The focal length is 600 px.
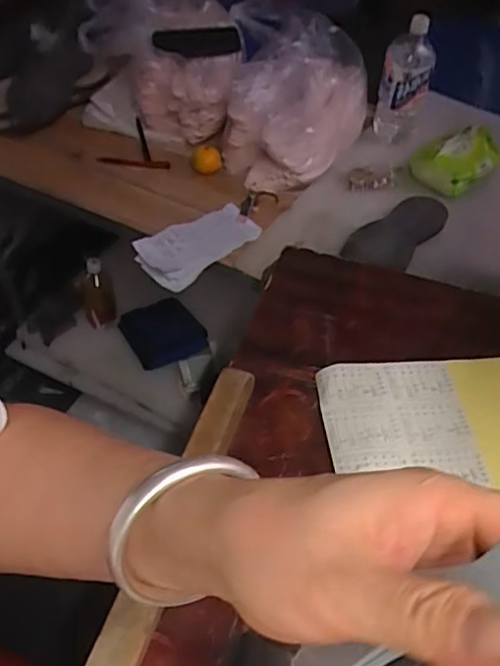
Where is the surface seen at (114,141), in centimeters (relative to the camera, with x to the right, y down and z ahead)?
(-25.5, -35.6, 116.7)

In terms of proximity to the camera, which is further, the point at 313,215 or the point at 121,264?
the point at 121,264

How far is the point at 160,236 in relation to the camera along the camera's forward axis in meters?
0.998

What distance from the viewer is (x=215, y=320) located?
4.526 ft

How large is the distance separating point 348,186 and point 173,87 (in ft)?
1.175

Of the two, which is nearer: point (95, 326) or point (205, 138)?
point (205, 138)

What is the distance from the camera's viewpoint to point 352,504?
17.8 centimetres

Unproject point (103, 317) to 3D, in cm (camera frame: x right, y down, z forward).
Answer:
(-33.0, -3.1, 136.4)

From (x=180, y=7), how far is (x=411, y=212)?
57.9cm

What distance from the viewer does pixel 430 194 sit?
3.498 feet

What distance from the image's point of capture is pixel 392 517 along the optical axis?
17.4 cm

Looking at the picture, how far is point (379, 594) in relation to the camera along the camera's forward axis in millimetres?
153

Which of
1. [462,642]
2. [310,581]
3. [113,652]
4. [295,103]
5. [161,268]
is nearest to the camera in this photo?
[462,642]

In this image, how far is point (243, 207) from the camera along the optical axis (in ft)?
3.498

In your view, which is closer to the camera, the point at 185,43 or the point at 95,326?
the point at 185,43

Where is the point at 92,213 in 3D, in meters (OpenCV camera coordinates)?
(-0.267, -0.200, 1.041)

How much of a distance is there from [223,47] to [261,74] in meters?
0.153

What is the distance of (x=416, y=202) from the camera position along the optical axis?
1045 millimetres

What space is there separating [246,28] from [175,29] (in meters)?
0.138

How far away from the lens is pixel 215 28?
3.798ft

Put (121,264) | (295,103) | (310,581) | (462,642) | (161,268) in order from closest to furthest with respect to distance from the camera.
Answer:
(462,642), (310,581), (161,268), (295,103), (121,264)

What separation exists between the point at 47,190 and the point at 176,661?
87.0 cm

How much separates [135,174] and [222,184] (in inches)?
6.33
